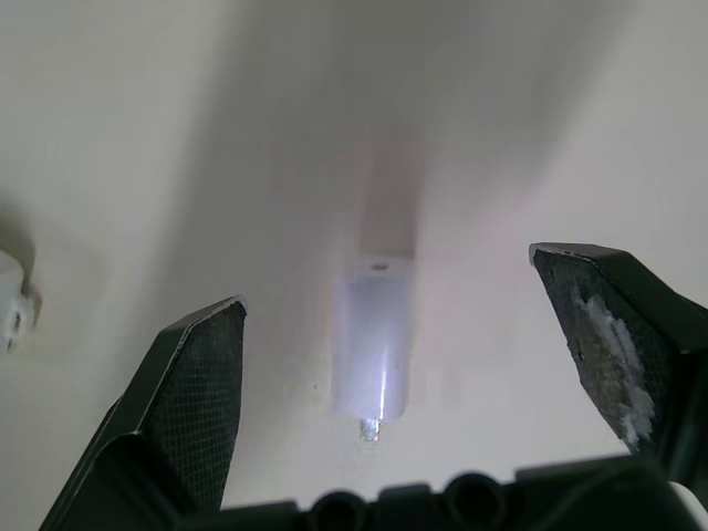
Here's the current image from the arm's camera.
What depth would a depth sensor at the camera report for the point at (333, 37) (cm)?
14.6
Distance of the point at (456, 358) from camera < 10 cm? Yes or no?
no
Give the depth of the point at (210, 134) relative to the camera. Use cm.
15.5
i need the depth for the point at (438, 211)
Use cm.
14.7
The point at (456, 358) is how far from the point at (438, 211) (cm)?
4.9
